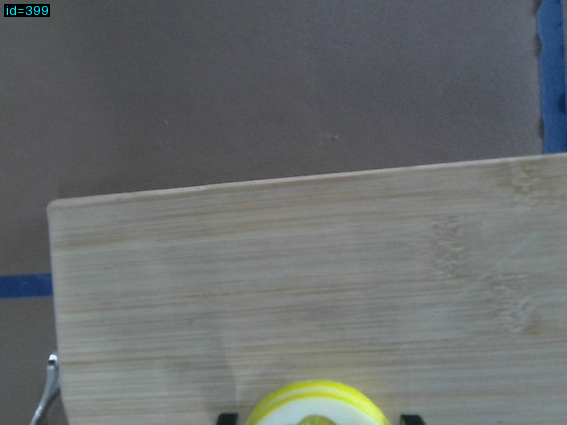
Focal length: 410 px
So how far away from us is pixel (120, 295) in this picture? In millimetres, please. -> 164
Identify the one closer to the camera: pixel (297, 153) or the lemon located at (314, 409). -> lemon located at (314, 409)
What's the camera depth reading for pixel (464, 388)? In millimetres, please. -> 155
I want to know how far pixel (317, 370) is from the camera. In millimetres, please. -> 158
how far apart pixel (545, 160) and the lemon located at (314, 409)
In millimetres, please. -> 124
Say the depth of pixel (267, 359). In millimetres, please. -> 160
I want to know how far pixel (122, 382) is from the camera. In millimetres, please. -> 164
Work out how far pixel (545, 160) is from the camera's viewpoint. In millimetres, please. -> 152
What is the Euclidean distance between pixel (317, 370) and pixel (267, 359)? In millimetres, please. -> 20
